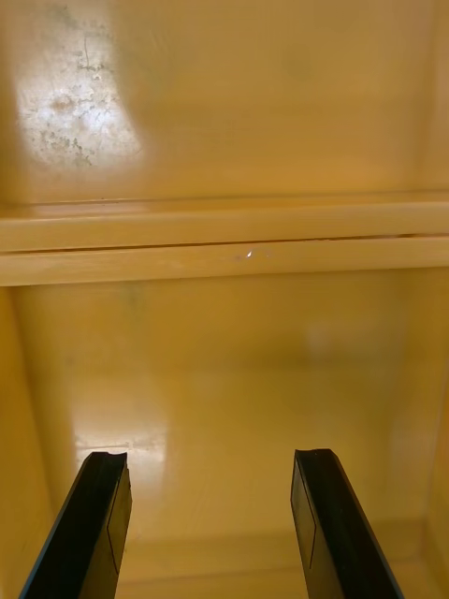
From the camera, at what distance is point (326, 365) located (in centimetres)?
26.1

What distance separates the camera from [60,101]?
20.9 cm

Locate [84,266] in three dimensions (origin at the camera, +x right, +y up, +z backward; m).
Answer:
(-0.061, 0.011, -0.172)

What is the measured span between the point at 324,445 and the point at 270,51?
0.270 meters

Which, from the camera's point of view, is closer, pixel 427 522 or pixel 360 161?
pixel 360 161

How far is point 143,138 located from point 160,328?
0.391 feet

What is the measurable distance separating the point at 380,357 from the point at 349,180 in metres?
0.126

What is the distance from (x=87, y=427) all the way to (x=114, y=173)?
177 millimetres

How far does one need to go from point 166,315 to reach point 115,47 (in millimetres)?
160

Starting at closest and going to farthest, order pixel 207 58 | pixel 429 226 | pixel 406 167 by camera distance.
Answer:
pixel 429 226
pixel 207 58
pixel 406 167

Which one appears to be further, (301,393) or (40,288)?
(301,393)

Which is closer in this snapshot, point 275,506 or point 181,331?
point 181,331

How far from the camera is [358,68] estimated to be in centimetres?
21.3

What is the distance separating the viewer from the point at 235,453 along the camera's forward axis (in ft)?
0.905

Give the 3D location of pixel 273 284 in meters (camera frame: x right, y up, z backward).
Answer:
(0.038, 0.004, -0.243)

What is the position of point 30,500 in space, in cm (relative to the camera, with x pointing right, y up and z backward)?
(-13.0, -14.7, -25.4)

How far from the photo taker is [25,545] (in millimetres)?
249

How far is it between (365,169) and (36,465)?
11.88 inches

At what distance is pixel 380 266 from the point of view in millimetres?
178

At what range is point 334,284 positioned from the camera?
0.245 meters

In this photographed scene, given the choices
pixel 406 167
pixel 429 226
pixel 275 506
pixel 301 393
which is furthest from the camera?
pixel 275 506

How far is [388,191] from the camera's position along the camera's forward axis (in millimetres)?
233

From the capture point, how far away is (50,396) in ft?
0.840
